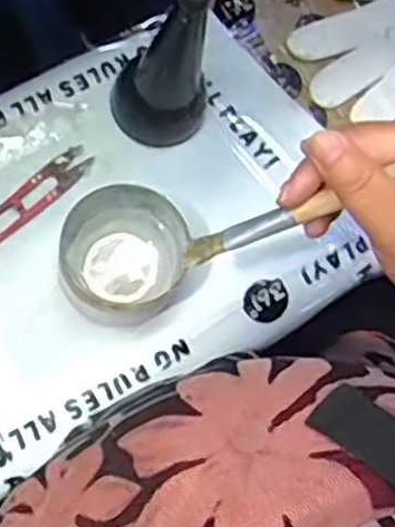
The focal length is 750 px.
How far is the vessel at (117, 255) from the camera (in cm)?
49.9
